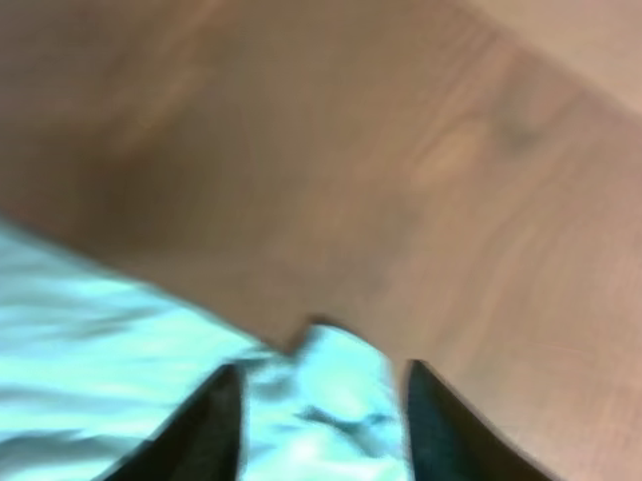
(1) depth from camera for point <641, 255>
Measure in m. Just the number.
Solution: 0.316
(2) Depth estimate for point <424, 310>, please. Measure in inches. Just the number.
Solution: 10.9
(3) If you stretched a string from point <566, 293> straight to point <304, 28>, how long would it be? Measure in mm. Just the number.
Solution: 264
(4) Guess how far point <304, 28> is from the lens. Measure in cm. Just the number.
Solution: 31.5
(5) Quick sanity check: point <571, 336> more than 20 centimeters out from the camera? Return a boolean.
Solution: True
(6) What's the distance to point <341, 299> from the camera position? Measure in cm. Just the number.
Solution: 27.1
